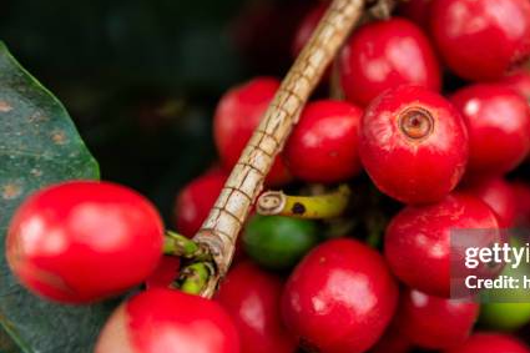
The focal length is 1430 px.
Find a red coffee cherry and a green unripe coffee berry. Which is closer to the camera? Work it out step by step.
Red coffee cherry: at (84, 241), depth ≈ 14.7 cm
Green unripe coffee berry: at (279, 240), depth ≈ 17.4 cm
Depths: 14.7 < 17.4
Answer: red coffee cherry
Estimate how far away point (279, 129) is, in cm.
16.5
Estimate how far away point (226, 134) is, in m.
0.183
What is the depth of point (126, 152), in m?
0.236
